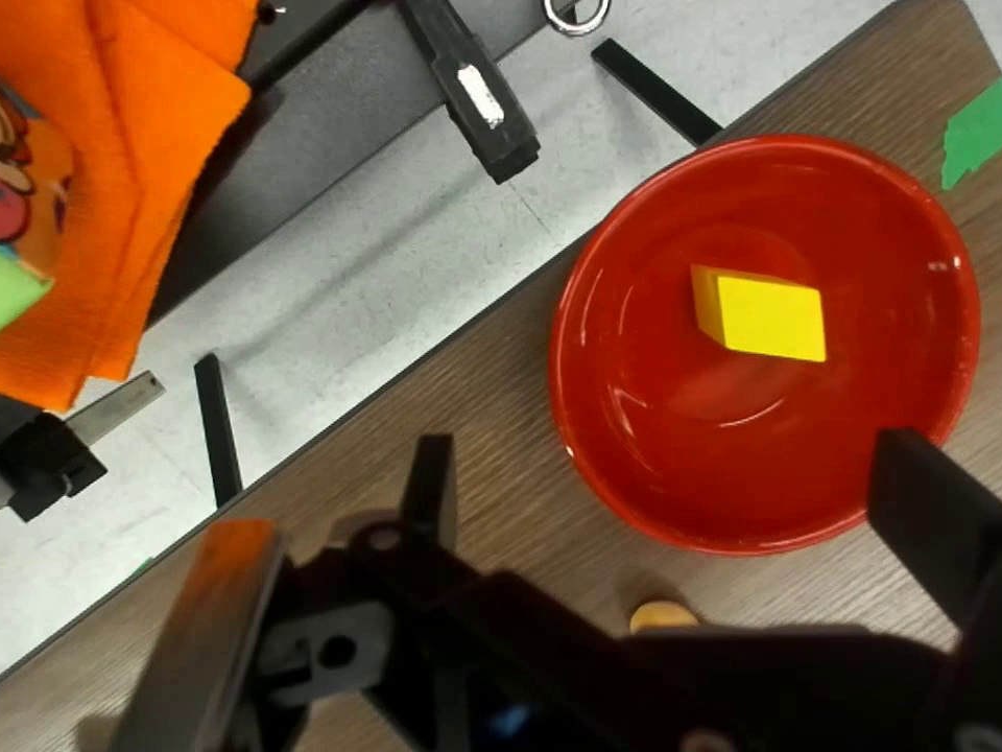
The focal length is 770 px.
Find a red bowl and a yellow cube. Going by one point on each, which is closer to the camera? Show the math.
Red bowl: pixel (717, 437), depth ~ 35.6 cm
Yellow cube: pixel (759, 311), depth ~ 31.4 cm
Depths: 31.4 < 35.6
Answer: yellow cube
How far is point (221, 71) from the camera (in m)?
0.249
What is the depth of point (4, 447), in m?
0.340
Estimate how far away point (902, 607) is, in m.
0.399
